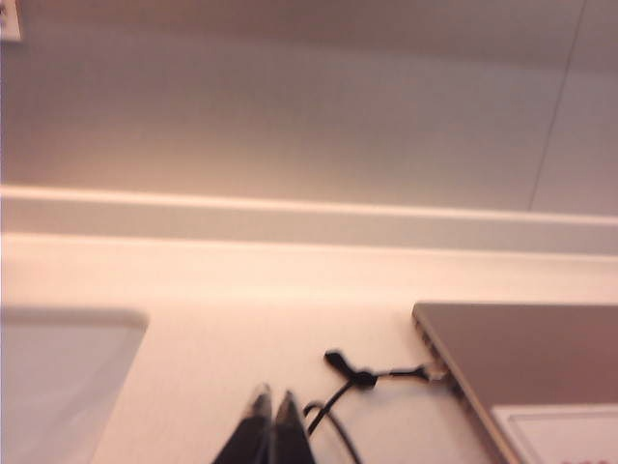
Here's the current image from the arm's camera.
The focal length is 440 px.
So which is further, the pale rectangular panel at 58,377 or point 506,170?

It would be point 506,170.

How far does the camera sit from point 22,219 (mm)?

Close to 491 mm.

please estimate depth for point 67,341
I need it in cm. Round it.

I'd estimate 34 cm.

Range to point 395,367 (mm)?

Around 338 mm.

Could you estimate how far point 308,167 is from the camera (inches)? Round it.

I'd estimate 20 in.

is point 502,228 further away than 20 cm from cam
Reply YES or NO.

YES

